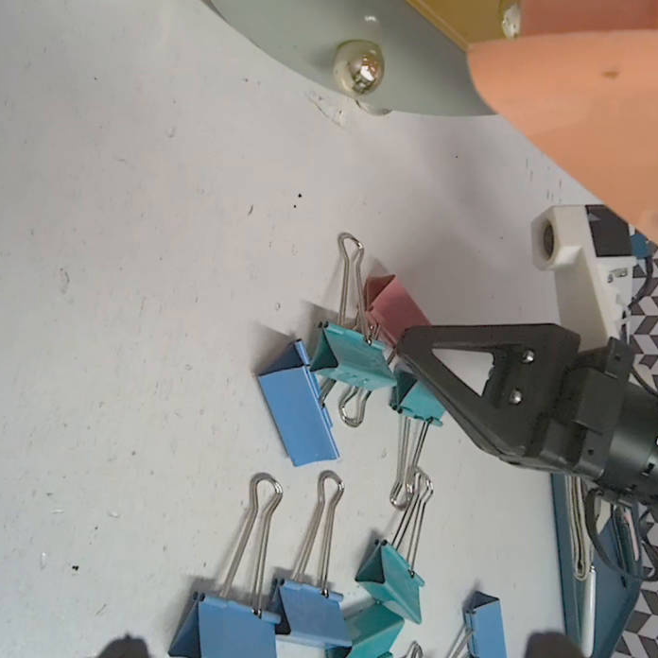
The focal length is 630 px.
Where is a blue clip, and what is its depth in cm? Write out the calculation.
Location: (287, 385)
Edge pixels: (278, 356), (316, 461)
Span in pixels = sqrt((316 - 278)^2 + (461 - 356)^2) = 112 px
Actual span: about 5.7 cm
Distance = focal length * actual span / span in pixels = 630 * 5.7 / 112 = 32.1 cm
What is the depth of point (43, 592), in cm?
22.9
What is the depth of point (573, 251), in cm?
35.7
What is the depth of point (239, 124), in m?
0.309
